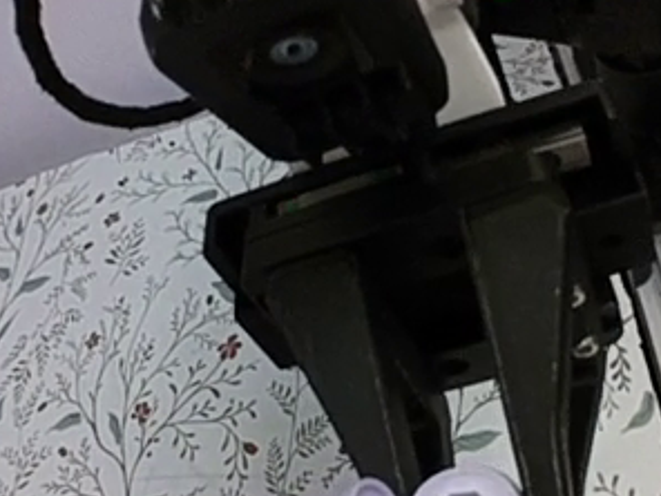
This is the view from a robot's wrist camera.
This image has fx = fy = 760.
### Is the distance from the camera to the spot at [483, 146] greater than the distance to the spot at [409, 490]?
Yes

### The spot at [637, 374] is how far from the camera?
38.3 centimetres

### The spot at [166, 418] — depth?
48.7 centimetres

